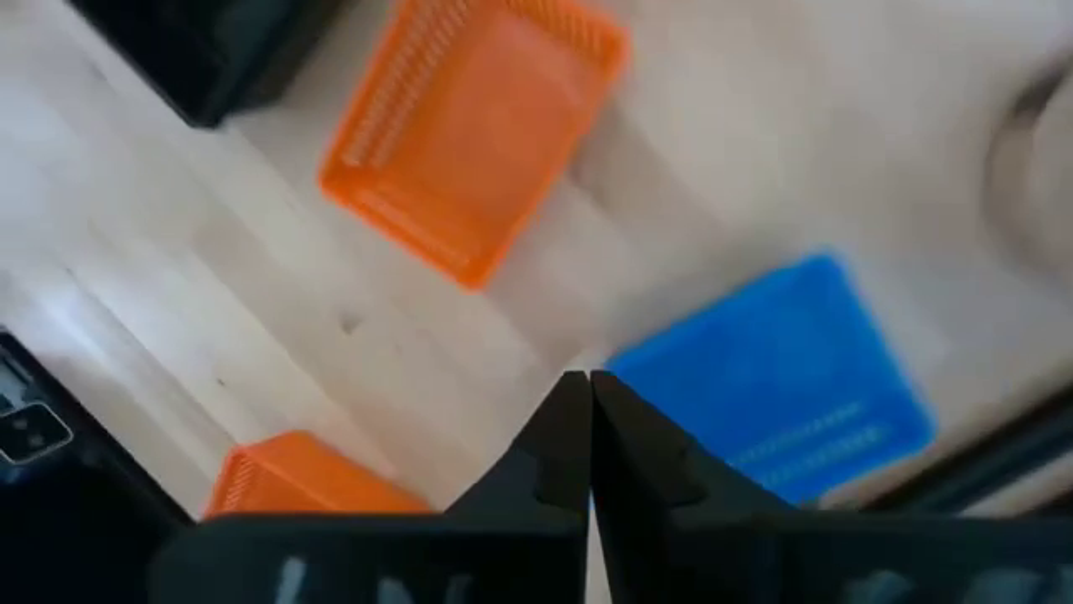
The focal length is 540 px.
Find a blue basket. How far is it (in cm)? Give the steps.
Position in the image: (768, 374)
Edges: (719, 301), (821, 492)
Size in the image = sqrt((821 - 719)^2 + (492 - 301)^2) = 217 px
Real size: about 13.6 cm
Depth = focal length * real size / size in the image = 540 * 13.6 / 217 = 33.8 cm
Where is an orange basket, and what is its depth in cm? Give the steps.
Position in the image: (482, 93)
Edges: (378, 53), (561, 168)
Size in the image = sqrt((561 - 378)^2 + (168 - 53)^2) = 216 px
Real size: about 11.7 cm
Depth = focal length * real size / size in the image = 540 * 11.7 / 216 = 29.2 cm
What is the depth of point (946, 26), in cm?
27.4
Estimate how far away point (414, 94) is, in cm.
32.1
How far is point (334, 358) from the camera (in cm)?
39.9
